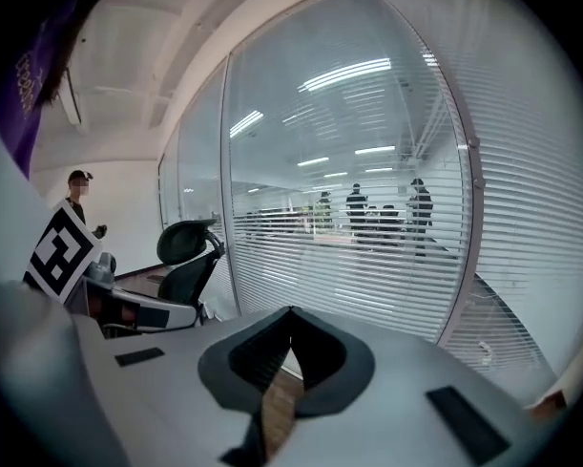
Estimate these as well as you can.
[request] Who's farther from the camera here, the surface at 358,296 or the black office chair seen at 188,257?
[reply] Of the surface at 358,296 and the black office chair seen at 188,257, the one sitting further away is the black office chair seen at 188,257.
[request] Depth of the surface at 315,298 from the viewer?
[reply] The surface at 315,298 appears at a camera distance of 52.1 cm.
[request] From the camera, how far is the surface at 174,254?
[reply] The estimated depth of the surface at 174,254 from the camera is 43.9 cm.
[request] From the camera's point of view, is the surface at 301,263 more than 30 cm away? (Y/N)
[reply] Y
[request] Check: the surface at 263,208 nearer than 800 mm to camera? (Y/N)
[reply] Y
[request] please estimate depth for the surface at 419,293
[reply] Seen from the camera, the surface at 419,293 lies at a depth of 31.1 cm.
